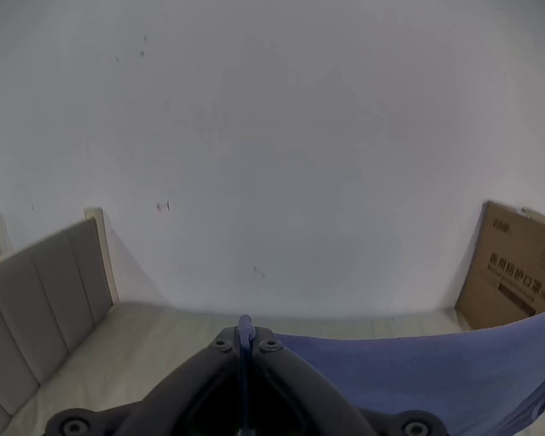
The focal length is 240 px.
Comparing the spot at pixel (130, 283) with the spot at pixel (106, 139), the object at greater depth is the spot at pixel (130, 283).
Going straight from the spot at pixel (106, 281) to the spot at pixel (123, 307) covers 12.8 centimeters.
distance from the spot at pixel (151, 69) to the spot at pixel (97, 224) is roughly 58.7 centimeters
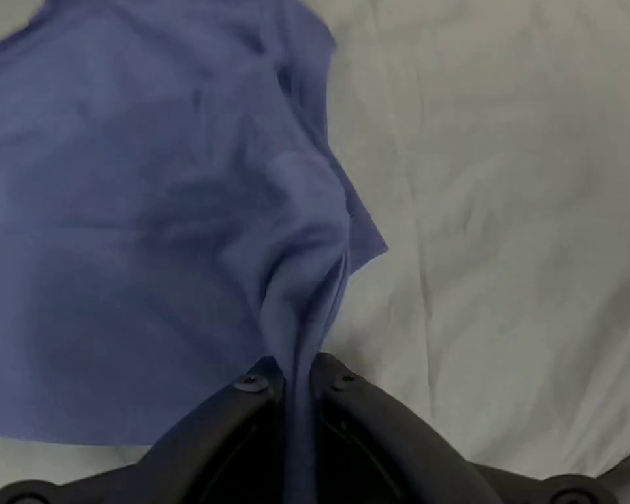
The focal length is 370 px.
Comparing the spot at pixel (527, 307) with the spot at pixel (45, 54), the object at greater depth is the spot at pixel (45, 54).
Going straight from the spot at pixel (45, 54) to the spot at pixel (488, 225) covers 32.2 centimeters.
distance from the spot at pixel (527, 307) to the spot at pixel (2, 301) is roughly 25.2 centimeters
